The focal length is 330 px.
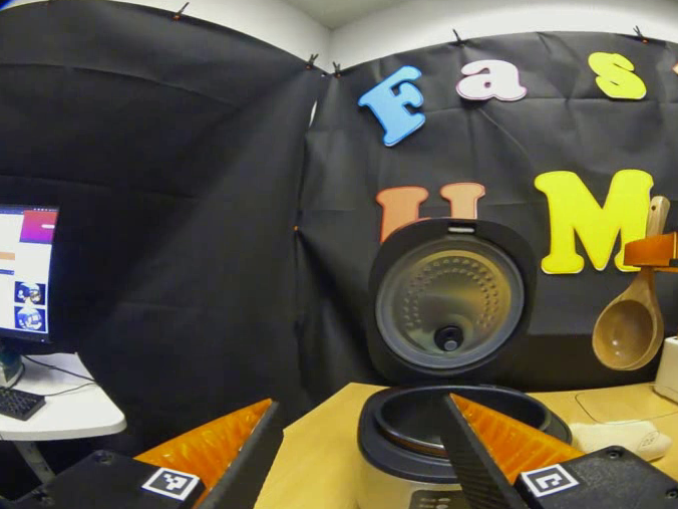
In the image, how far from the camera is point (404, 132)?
92.5 centimetres

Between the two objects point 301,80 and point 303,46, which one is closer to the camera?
point 301,80

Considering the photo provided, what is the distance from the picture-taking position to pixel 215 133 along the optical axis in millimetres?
821

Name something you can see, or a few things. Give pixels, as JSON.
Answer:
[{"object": "spoon", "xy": [630, 330]}]

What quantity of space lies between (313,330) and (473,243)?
699 mm

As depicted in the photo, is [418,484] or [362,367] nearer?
[418,484]

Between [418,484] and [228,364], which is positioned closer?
[418,484]

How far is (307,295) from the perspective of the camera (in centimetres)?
94.5

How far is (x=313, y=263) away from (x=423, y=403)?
0.668 m

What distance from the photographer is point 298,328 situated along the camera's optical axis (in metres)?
0.950

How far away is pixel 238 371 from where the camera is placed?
0.810m

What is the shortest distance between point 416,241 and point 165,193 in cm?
69.0

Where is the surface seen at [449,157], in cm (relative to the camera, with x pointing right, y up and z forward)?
(31.0, 31.9, 82.9)

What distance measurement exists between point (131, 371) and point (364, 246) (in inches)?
29.41

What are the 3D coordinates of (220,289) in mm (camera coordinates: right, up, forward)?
(-324, -104, 816)

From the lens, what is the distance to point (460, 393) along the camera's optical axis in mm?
332

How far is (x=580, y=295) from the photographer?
0.565 metres

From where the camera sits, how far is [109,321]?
2.018ft
